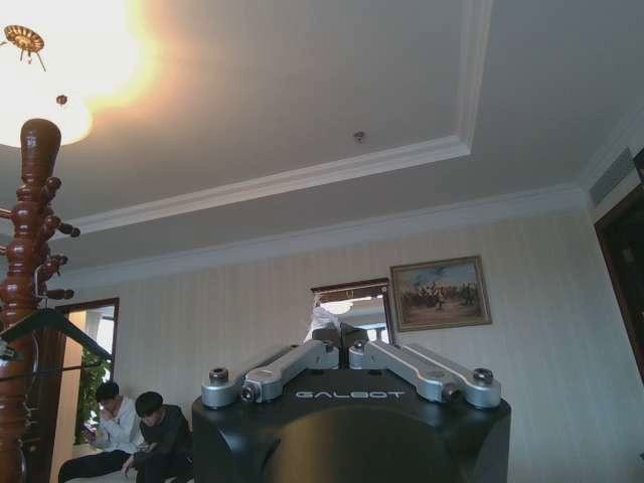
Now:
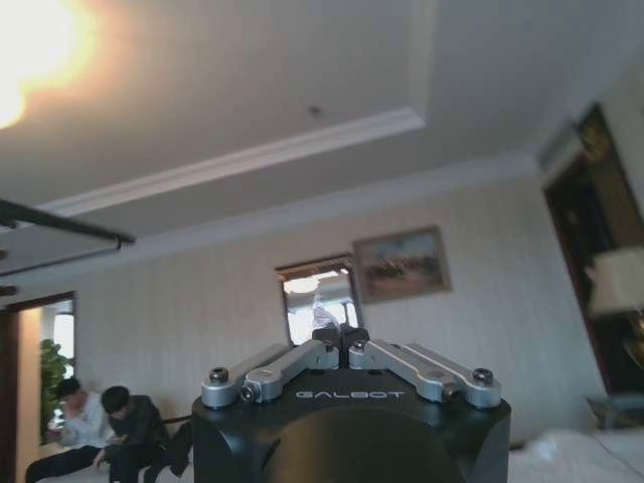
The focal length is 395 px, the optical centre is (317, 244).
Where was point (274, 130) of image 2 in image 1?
[319, 153]
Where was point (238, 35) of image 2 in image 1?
[291, 62]
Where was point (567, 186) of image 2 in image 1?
[622, 222]
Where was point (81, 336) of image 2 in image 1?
[119, 341]
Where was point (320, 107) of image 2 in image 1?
[364, 132]
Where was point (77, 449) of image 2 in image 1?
[108, 452]
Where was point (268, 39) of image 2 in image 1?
[319, 66]
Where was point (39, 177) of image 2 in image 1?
[97, 188]
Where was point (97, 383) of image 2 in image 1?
[132, 389]
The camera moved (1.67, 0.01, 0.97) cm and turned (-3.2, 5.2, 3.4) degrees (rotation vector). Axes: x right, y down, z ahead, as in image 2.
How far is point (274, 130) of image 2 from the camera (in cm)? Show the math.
Match in image 1: (319, 153)
Lens distortion: small
Corrected for the turn = (319, 153) rotated by (3.2, -5.2, -3.4) degrees = (277, 130)
Parallax in x = 277 - 274 = 3 px, too small to triangulate
Depth by eye ≈ 285.2 cm
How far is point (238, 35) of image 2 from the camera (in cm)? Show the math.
Match in image 1: (291, 62)
Lens distortion: small
Corrected for the turn = (291, 62) rotated by (3.2, -5.2, -3.4) degrees = (242, 35)
Parallax in x = 242 - 238 = 4 px, too small to triangulate
Depth by eye ≈ 196.5 cm
